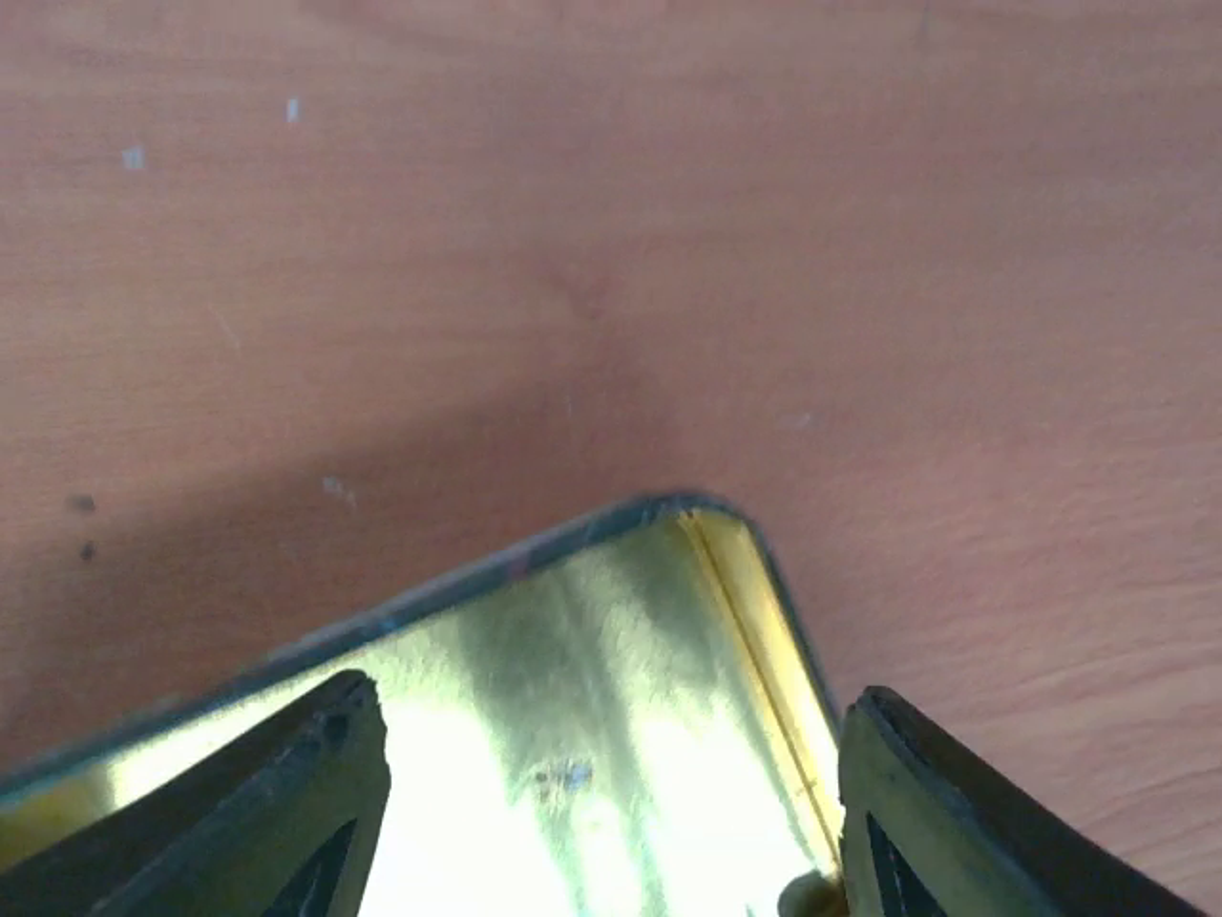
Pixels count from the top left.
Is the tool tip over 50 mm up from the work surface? yes
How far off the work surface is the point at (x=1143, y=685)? Its height is 0 mm.
